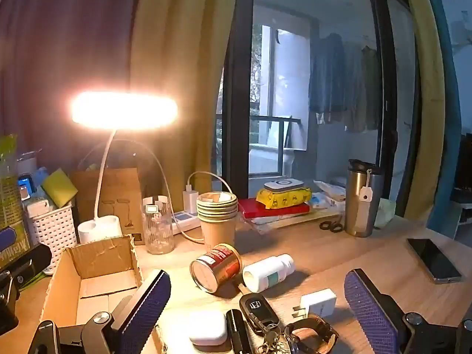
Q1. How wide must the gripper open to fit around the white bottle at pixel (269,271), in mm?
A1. 41

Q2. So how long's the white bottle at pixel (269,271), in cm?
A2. 8.1

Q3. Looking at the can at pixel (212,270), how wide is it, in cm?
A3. 4.9

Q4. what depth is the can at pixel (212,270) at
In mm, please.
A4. 297

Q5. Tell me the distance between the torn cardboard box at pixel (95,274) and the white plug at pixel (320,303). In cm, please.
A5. 35.7

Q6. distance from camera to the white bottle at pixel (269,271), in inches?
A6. 12.4

